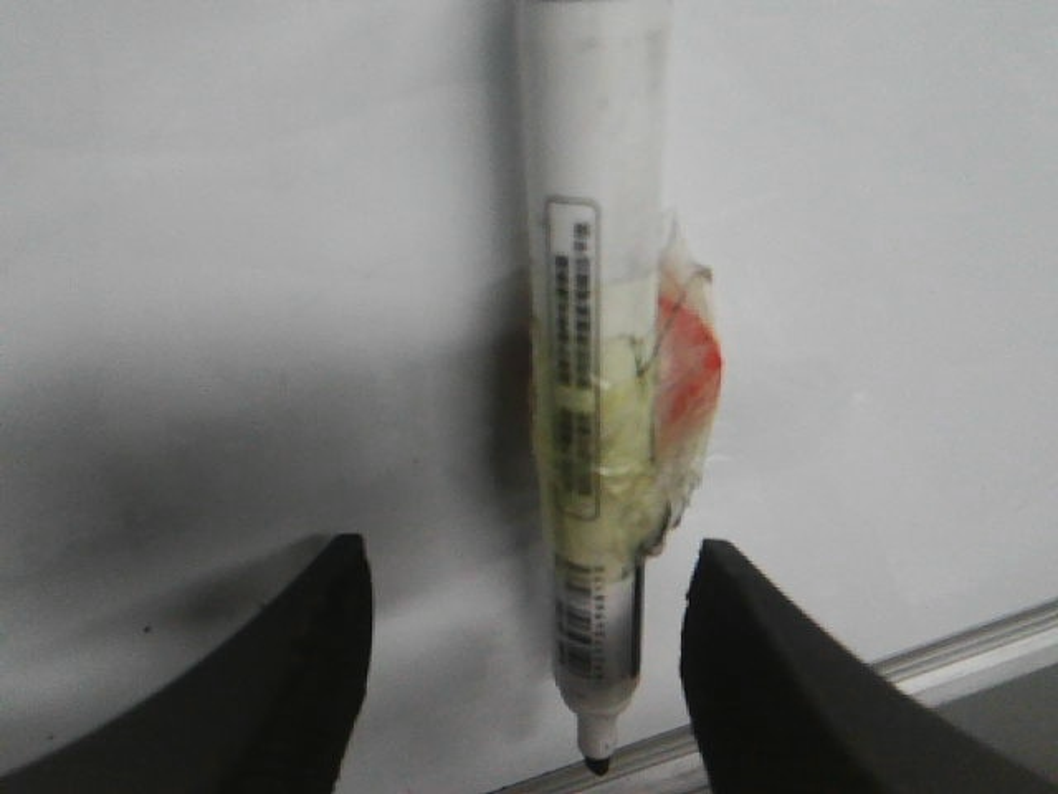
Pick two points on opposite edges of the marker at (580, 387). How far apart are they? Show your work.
Physical size: about 1.5 cm
Edges: (534, 387), (655, 387)
Size in pixels = 655 - 534 = 121 px
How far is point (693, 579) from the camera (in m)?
0.11
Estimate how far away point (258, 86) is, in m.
0.09
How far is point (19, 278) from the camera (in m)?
0.10
